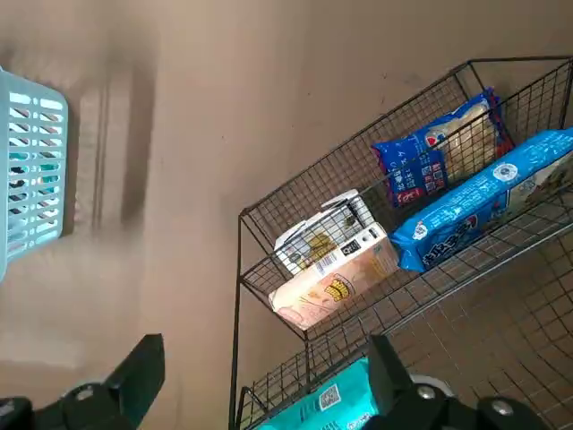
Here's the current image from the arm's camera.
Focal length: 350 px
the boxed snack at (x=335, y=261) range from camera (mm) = 391
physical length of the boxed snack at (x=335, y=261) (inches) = 5.9
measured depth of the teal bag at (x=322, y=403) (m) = 0.231
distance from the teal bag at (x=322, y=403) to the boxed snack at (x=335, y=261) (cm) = 18.0
